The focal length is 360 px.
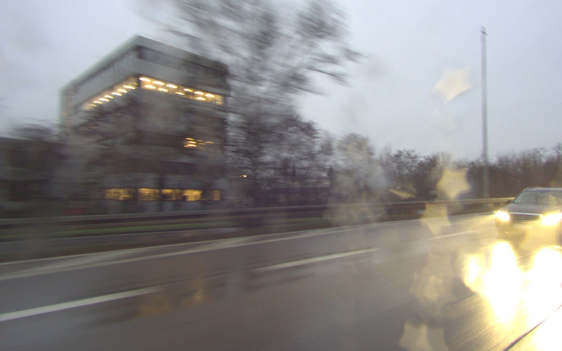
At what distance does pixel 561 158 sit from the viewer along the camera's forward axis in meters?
40.4

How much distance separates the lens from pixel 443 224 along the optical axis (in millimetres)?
13292

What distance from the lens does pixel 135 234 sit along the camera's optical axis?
807 inches

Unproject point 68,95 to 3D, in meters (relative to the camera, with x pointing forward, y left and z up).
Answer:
(65.92, 38.28, 13.91)

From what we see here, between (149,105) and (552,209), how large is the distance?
41.4 feet

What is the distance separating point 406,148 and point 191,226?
42279 mm

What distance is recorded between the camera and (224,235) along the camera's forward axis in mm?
10260

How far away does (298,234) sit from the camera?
10.8 m

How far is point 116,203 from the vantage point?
87.4ft

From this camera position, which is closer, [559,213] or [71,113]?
[559,213]

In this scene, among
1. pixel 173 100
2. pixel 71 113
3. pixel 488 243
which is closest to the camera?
pixel 488 243

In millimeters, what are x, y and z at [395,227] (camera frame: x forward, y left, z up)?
(12315, -4021, -1767)

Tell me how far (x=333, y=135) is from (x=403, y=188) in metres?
18.7

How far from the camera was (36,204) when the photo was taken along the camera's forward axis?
24.3 meters

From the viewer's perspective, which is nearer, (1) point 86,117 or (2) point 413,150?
(1) point 86,117

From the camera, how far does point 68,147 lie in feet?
86.6

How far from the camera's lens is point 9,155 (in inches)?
946

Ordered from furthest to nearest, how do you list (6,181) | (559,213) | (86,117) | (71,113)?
(71,113) → (86,117) → (6,181) → (559,213)

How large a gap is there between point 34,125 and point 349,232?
2309 cm

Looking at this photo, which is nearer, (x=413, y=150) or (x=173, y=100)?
(x=173, y=100)

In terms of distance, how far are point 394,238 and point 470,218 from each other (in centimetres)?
841

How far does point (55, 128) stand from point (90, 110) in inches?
139

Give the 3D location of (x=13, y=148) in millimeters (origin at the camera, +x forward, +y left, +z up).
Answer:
(23977, 17489, 1696)
